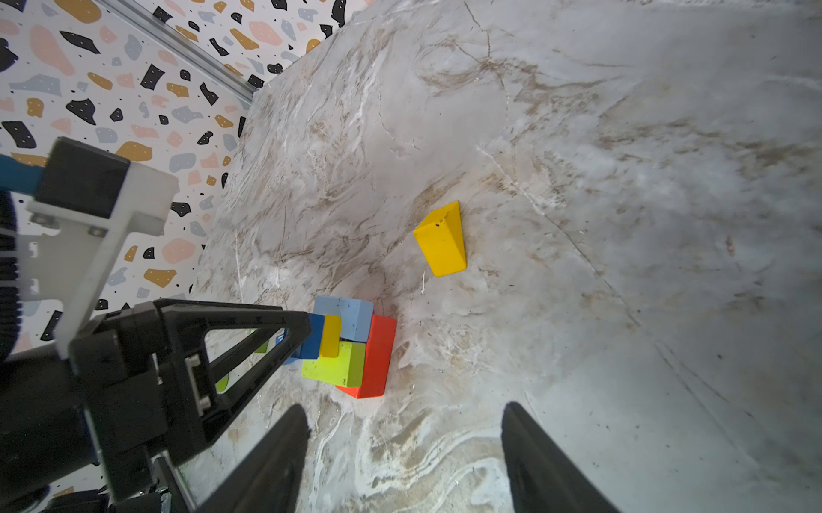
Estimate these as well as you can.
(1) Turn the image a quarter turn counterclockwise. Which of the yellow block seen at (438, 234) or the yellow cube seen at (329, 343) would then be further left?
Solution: The yellow block.
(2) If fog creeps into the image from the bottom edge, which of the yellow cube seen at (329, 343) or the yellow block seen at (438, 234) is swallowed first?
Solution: The yellow cube.
